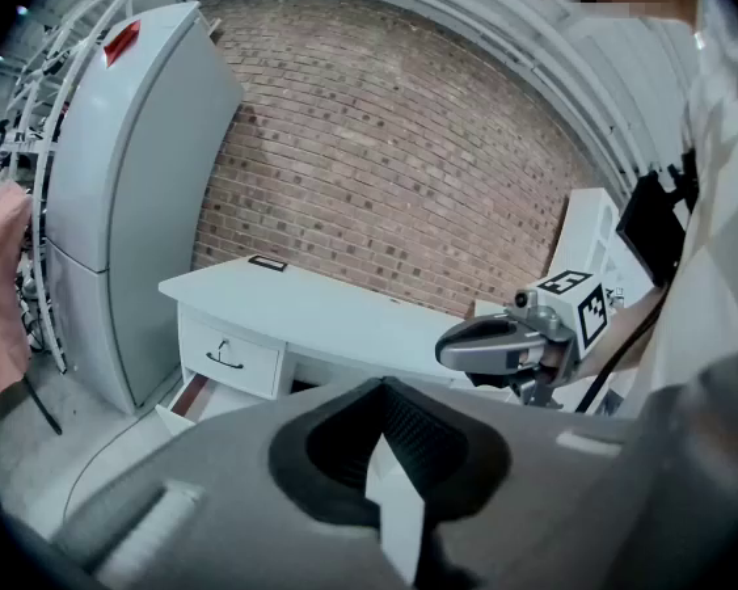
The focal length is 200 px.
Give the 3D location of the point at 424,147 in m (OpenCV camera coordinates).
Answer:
(0.279, -0.773, 0.859)

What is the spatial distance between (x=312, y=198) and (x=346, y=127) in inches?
15.70

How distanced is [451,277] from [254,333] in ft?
3.344

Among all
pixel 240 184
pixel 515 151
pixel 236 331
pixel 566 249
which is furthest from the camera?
pixel 566 249

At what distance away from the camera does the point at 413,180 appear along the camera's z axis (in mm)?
909

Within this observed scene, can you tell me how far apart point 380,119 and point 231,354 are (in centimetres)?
117.5

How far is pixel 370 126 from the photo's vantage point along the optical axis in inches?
31.52

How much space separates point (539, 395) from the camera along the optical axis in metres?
0.165

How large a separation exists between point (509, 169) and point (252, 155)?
1.468m

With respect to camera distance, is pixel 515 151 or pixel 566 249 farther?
pixel 566 249

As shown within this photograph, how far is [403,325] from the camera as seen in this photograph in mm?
742

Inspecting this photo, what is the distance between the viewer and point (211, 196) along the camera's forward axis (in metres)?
0.812

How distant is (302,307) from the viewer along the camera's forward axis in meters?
0.590

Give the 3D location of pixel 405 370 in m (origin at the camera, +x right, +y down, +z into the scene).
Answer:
(0.090, 0.191, 0.478)

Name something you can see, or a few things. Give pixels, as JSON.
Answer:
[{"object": "open drawer", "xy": [189, 399]}]

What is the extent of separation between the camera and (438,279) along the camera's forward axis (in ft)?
3.591

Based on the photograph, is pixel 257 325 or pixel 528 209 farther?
pixel 528 209

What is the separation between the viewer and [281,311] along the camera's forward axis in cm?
52.2
